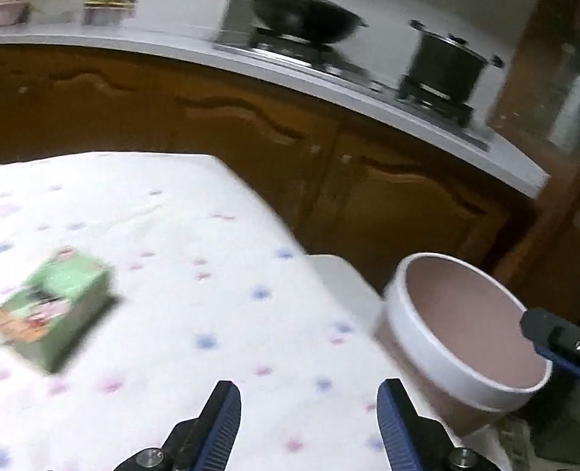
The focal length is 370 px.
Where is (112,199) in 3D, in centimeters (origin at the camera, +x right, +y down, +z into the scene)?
(-19.0, -4.4, 36.8)

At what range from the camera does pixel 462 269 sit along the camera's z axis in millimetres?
439

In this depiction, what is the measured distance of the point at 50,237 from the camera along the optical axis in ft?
0.97

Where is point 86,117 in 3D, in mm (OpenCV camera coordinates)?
(-565, -350, 894)

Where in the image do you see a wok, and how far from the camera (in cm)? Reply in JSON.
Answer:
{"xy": [304, 14], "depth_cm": 89.2}

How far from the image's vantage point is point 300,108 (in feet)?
2.64

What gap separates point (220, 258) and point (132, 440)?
18.9 cm

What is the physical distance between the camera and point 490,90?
1.16 meters

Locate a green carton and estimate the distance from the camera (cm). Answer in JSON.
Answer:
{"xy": [52, 312], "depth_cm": 20.0}

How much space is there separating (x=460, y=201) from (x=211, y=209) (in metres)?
0.65

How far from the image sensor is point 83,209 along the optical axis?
0.34 m

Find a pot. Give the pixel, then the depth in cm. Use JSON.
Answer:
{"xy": [447, 59], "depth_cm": 88.4}

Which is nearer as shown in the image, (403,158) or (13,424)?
(13,424)

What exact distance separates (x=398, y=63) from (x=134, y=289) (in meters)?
1.25

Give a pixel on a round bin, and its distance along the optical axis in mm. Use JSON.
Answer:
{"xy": [466, 326], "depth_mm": 448}

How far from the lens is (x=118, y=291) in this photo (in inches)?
10.58

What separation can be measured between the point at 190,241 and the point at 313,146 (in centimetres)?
55.4

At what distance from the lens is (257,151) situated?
868 mm

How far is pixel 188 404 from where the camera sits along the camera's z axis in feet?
0.68

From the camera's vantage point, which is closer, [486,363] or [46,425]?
[46,425]

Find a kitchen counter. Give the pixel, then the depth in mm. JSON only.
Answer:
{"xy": [179, 53], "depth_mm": 783}

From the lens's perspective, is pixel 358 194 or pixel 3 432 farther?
pixel 358 194
